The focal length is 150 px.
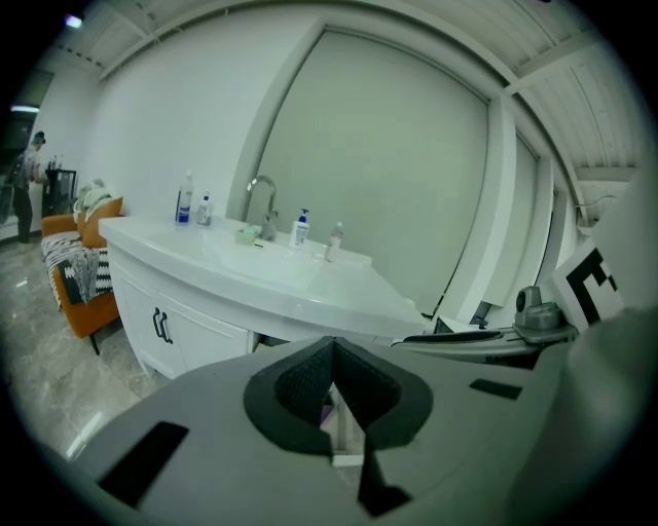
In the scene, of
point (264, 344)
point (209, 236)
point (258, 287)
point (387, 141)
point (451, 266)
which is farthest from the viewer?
point (451, 266)

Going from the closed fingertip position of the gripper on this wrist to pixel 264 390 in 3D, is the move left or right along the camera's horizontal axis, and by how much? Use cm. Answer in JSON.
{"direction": "left", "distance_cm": 3.1}

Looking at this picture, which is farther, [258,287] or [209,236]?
[209,236]

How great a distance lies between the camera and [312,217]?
86.6cm

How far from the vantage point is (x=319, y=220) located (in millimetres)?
872

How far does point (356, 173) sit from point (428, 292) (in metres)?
0.966

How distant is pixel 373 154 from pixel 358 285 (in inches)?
30.92

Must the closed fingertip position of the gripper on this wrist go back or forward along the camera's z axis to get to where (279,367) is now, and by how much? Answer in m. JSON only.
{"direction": "back", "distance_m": 0.051}

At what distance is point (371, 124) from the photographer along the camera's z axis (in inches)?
28.85

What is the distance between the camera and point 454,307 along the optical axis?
36.78 inches

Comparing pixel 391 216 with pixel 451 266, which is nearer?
pixel 391 216

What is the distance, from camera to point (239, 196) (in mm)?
736

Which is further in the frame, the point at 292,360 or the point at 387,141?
the point at 387,141

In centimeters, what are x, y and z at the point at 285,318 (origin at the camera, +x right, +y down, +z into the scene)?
(-9.4, 12.0, 30.5)

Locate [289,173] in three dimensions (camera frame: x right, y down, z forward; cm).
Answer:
(-23.4, -50.3, 79.7)

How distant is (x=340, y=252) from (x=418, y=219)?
0.584 meters

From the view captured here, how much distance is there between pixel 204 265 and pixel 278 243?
0.409 m

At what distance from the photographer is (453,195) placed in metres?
0.859

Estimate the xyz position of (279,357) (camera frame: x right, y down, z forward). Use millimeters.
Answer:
(-26, 48, 68)

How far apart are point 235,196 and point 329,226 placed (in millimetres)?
539

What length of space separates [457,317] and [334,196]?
1181 mm

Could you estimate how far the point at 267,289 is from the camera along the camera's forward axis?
0.251 meters

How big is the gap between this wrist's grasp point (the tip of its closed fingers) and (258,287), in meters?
0.192

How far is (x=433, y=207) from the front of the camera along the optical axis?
2.872 ft

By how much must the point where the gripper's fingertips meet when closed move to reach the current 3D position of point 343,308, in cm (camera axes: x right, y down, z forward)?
(1.5, 3.0, 15.5)

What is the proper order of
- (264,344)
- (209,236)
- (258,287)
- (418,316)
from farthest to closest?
(209,236) > (264,344) > (418,316) > (258,287)

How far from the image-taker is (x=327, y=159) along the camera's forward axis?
0.786 m
